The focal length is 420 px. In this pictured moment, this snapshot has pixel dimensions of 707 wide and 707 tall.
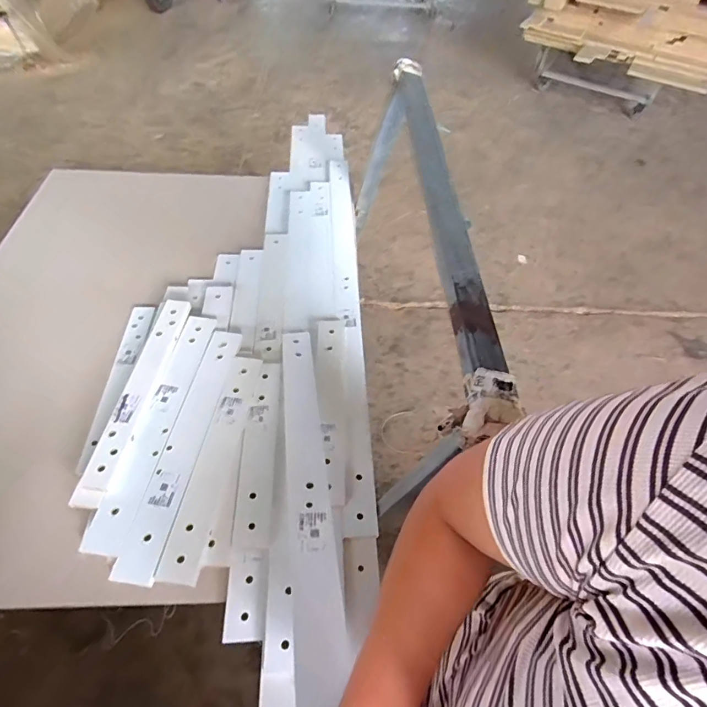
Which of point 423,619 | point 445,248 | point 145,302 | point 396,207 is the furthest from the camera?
point 396,207

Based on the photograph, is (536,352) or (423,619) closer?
(423,619)

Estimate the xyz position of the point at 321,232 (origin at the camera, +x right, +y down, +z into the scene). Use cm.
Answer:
(-8.7, -33.3, 115.9)

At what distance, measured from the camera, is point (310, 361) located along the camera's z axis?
86.1 centimetres

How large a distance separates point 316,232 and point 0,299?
0.71 metres

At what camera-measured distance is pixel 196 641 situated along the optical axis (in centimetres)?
110.1

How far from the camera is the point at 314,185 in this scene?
1294 mm

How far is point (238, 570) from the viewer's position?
26.65 inches

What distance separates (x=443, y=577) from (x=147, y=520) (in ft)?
1.67

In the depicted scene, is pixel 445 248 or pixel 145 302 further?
pixel 145 302

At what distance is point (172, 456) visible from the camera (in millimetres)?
729

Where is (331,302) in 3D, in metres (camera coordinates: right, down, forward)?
(-0.052, -0.124, 1.018)

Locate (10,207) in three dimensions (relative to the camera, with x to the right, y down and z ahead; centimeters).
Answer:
(-175.5, -74.6, 216.2)

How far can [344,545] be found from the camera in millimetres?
700

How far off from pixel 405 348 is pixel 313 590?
1290 millimetres

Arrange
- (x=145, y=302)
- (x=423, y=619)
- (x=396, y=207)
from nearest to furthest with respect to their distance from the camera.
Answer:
1. (x=423, y=619)
2. (x=145, y=302)
3. (x=396, y=207)

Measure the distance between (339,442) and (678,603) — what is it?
63.3cm

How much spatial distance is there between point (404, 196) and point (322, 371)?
146.4 centimetres

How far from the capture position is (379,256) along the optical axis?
2.05 m

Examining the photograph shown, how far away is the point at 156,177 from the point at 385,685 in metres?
1.47

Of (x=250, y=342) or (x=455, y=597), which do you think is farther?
(x=250, y=342)

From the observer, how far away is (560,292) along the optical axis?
191.3cm

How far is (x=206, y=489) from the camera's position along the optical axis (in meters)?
0.70
